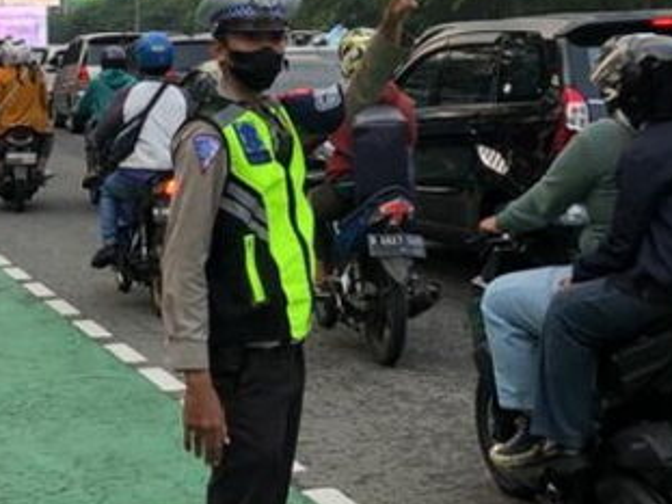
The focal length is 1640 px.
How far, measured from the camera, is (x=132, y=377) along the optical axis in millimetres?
8534

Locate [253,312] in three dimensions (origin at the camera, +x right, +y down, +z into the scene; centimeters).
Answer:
(-18, 13, 362)

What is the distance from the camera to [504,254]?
243 inches

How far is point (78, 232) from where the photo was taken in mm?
15153

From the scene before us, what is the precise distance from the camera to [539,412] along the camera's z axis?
17.5 ft

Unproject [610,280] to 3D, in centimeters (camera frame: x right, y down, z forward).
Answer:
(85, 9, 513)

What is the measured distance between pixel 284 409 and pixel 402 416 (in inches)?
157

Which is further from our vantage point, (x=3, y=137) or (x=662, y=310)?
(x=3, y=137)

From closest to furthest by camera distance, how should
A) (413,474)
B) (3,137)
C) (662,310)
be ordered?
(662,310) → (413,474) → (3,137)

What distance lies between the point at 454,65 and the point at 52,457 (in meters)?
4.89

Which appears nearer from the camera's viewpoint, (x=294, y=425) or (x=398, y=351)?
(x=294, y=425)

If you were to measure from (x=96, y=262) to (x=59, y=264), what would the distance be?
6.36 feet

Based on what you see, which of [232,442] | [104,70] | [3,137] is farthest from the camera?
[3,137]

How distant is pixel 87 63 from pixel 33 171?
12280mm

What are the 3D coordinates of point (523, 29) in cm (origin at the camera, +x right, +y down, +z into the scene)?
(113, -134, 1003)

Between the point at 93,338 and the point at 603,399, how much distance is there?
16.3 feet

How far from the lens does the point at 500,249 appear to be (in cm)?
618

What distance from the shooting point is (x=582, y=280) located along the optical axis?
528 centimetres

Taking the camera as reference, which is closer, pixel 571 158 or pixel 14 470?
pixel 571 158

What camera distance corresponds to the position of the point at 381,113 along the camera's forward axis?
8506 millimetres

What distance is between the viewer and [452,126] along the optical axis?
34.7 feet

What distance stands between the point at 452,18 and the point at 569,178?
58.4 m

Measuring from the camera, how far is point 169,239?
3544 millimetres
